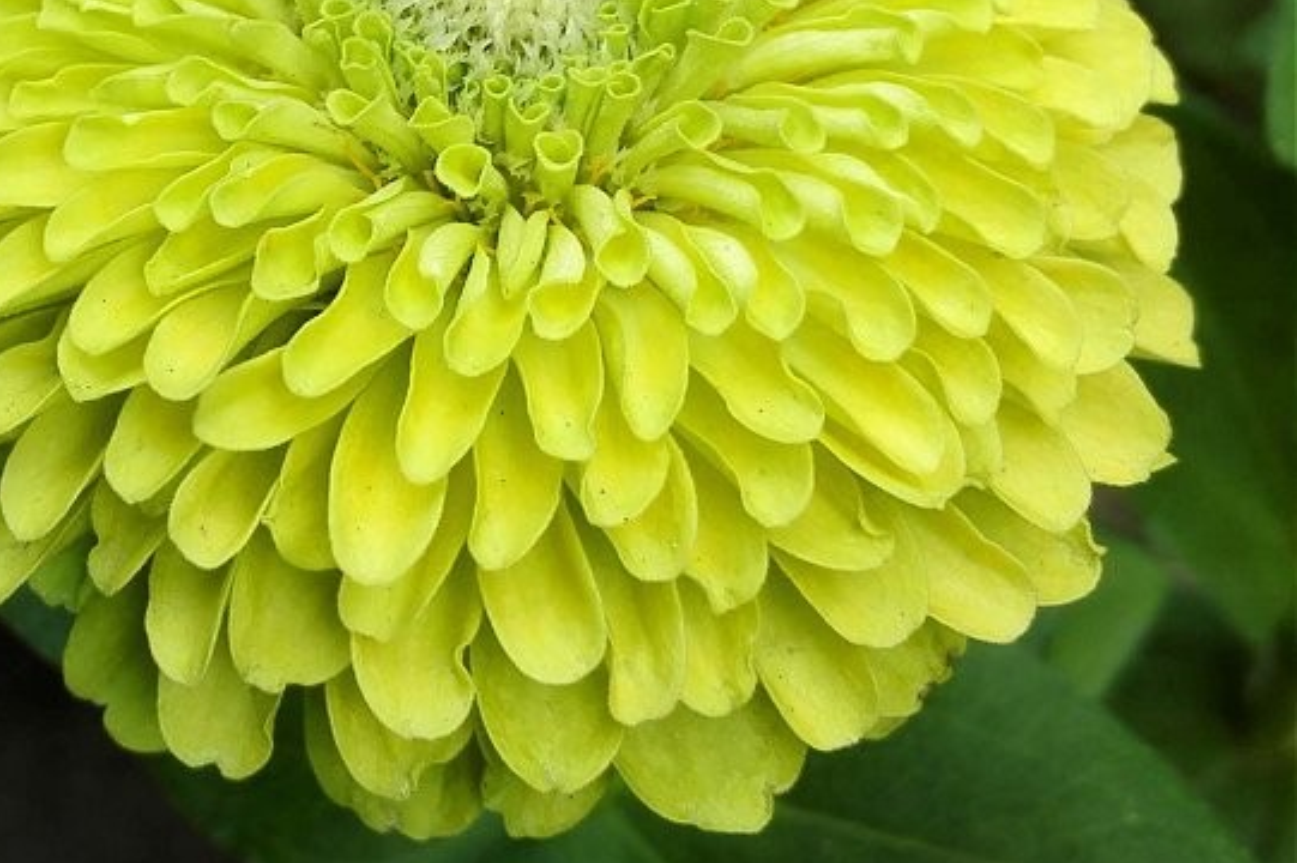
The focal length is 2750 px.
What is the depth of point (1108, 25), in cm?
20.4
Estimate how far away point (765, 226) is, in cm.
18.2
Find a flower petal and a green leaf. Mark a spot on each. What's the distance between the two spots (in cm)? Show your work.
Flower petal: pixel (713, 765), depth ~ 18.7 cm
Green leaf: pixel (255, 804), depth ~ 23.2 cm
Difference across the image ~ 3.7 cm
Depth difference = 23.2 - 18.7 = 4.5 cm
Straight-line distance = sqrt(difference across the image**2 + depth difference**2) = sqrt(3.7**2 + 4.5**2) = 5.8 cm
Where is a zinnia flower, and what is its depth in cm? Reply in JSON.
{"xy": [528, 252], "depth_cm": 18.3}
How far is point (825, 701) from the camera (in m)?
0.184
